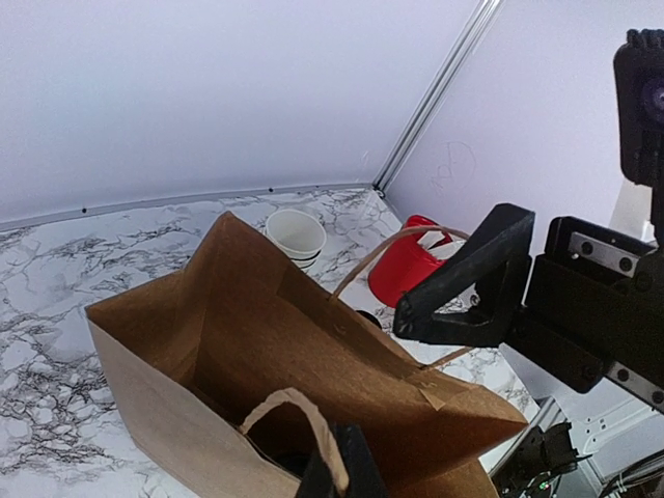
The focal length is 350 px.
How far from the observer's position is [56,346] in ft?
1.195

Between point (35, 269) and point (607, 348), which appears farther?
point (35, 269)

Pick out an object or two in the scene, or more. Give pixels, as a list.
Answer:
- bag handle [314,416]

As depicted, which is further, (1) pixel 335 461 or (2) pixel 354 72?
(2) pixel 354 72

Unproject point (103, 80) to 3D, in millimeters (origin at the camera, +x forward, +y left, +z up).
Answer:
(401, 355, 264)

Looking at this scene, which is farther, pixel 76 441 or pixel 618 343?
pixel 76 441

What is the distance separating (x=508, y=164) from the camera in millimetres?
700

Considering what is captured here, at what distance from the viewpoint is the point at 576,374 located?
12.1 cm

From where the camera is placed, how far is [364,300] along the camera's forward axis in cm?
65.4

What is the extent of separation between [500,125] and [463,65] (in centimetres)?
18.1

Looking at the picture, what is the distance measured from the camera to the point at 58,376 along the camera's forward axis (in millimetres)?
342

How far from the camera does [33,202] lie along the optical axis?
1.509 ft

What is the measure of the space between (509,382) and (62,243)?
0.901 m

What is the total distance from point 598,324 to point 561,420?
753mm

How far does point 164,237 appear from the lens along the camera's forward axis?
56.5 centimetres

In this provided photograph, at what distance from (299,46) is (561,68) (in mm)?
530

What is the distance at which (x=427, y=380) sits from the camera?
222mm

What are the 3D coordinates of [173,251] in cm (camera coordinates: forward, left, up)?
(55.3, 28.0, 0.7)
